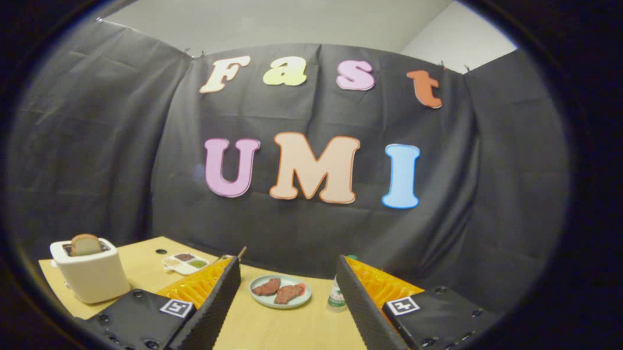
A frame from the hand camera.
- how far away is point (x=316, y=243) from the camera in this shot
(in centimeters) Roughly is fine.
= 78
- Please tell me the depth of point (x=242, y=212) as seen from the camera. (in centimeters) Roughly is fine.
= 80
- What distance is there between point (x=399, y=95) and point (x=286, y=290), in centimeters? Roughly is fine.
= 109
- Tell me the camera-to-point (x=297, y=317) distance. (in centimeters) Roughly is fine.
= 39
